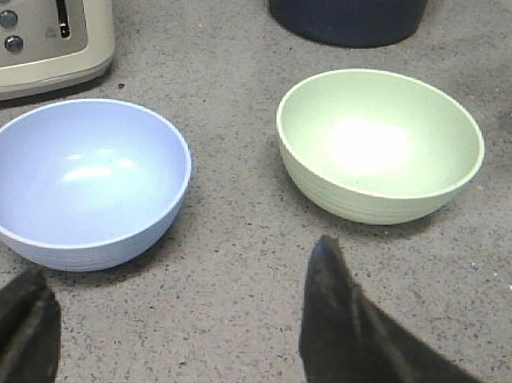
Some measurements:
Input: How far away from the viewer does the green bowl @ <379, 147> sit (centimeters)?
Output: 43.9
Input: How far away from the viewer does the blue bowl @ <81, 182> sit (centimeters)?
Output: 40.5
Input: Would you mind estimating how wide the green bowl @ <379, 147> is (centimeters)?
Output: 12.8
